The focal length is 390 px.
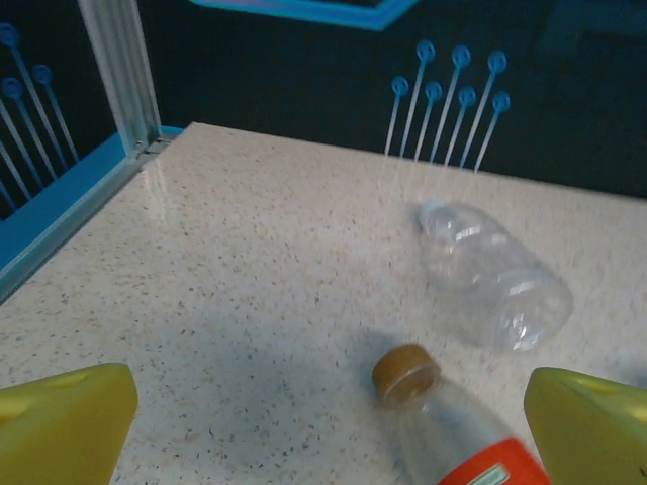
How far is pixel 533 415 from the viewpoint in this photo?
91mm

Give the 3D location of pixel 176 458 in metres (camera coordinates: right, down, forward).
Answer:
(-0.082, 0.121, 0.218)

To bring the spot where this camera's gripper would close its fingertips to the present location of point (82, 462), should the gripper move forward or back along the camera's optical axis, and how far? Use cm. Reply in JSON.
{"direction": "back", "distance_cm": 1.8}

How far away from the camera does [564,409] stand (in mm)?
79

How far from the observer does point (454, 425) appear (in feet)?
0.641

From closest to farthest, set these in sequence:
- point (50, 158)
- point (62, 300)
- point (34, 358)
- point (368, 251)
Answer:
point (34, 358), point (62, 300), point (368, 251), point (50, 158)

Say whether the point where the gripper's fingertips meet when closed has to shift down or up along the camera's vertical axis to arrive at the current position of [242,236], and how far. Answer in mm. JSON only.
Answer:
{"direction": "up", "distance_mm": 39}

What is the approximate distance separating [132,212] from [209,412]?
216 mm

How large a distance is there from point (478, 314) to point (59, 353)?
0.275 meters

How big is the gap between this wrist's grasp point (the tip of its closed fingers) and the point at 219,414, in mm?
173

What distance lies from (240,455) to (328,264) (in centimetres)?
16.3

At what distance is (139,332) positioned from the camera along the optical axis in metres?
0.275

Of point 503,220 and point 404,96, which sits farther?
point 404,96

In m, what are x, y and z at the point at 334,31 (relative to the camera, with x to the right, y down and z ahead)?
(0.011, -0.220, 0.410)

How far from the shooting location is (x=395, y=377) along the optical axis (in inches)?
8.84

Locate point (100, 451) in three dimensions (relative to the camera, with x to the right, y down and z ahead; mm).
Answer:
(-46, 43, 80)

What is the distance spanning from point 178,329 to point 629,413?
0.265 meters

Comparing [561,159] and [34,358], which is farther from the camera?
[561,159]

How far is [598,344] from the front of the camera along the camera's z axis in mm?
299

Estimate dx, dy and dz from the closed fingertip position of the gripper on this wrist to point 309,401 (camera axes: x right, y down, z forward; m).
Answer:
(-0.010, 0.067, 0.155)

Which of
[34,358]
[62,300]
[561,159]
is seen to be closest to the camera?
[34,358]

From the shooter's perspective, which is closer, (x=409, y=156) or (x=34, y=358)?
(x=34, y=358)

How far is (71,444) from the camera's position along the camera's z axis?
0.235 ft

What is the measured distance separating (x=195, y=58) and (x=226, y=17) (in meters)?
0.063

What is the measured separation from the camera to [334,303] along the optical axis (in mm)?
308

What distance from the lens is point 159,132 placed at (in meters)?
0.517

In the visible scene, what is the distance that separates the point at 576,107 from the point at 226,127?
40.2 cm
